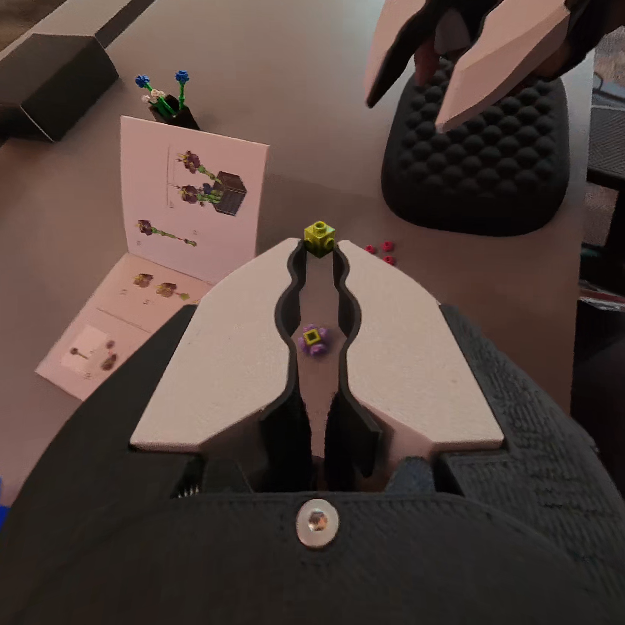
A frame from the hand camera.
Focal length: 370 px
The surface at (40, 137) is how far from the camera, in m? Number only. 0.379
Which one is closer to the lens, the surface at (404, 171) or the surface at (156, 33), in this image? surface at (404, 171)
The surface at (438, 76) and the surface at (570, 314): which one is nearer to the camera? surface at (570, 314)
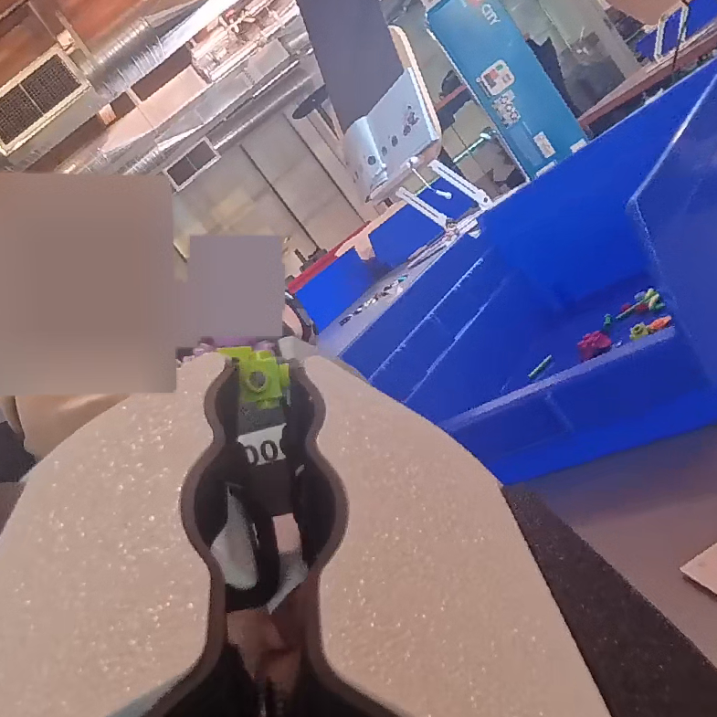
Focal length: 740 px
The surface at (580, 387) is how far from the camera, in m? Number only. 0.330
Which one is closer to the lens, the surface at (320, 534) or the surface at (666, 281), in this image? surface at (320, 534)
The surface at (549, 267) and the surface at (411, 488): which one is nearer to the camera? surface at (411, 488)
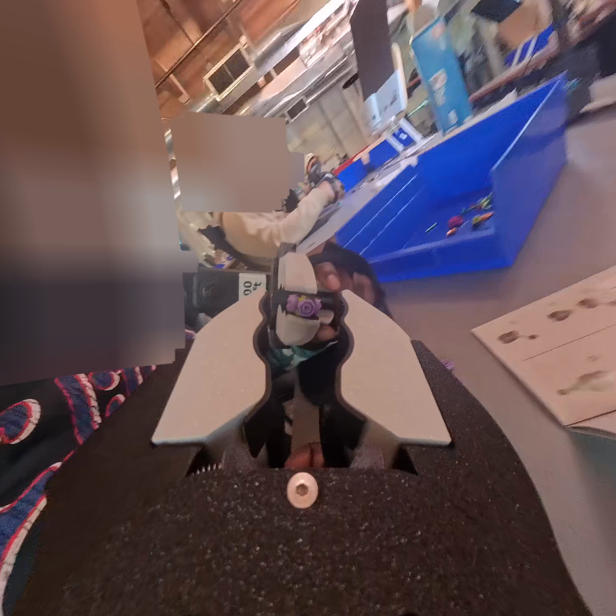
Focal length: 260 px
The surface at (435, 255) is how far from the camera, in m? Number only. 0.292
Which one is closer to the lens, the surface at (392, 88) or the surface at (448, 231), in this image? surface at (448, 231)
The surface at (609, 130) and the surface at (523, 75): which one is nearer to the camera? surface at (609, 130)
